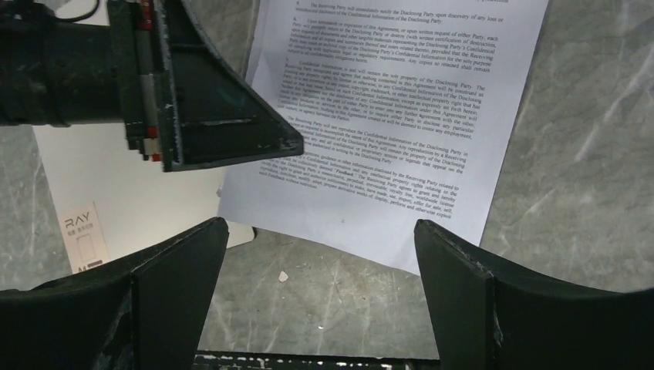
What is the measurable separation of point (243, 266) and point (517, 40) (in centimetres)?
29.0

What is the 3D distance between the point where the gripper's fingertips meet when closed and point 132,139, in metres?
0.118

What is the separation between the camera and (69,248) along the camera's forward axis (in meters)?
0.372

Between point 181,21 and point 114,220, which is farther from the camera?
point 114,220

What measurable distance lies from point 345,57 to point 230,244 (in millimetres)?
197

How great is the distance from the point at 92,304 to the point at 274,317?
0.261 metres

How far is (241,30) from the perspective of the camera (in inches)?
11.86

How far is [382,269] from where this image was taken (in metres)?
0.271

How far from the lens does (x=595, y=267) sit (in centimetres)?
22.0

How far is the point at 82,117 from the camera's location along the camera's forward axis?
0.618 ft

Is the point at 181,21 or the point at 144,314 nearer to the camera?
the point at 144,314

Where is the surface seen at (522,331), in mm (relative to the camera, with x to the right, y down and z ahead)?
(38, 29, 66)

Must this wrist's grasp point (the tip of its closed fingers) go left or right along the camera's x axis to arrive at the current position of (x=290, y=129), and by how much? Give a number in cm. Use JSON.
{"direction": "left", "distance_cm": 2.2}

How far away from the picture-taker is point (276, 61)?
291 millimetres

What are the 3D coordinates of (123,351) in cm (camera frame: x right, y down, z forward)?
(-4.9, 4.0, 7.8)

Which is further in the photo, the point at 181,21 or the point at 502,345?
the point at 181,21

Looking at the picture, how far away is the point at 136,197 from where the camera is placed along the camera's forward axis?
0.345 m

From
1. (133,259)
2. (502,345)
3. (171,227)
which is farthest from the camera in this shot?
(171,227)

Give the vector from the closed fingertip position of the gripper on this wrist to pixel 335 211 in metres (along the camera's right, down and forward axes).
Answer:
(0.008, 0.005, 0.131)

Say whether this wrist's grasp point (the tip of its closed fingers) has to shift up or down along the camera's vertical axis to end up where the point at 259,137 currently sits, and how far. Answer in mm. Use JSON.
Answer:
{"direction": "up", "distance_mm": 47}

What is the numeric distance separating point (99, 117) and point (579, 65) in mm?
300

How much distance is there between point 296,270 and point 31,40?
0.232m

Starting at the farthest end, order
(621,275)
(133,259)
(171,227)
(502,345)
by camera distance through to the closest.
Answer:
(171,227) → (621,275) → (133,259) → (502,345)

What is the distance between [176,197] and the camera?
331 millimetres

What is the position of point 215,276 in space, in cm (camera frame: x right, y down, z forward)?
(-4.9, 3.9, 13.8)

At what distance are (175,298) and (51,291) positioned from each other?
4.0 centimetres

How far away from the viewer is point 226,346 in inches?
13.04
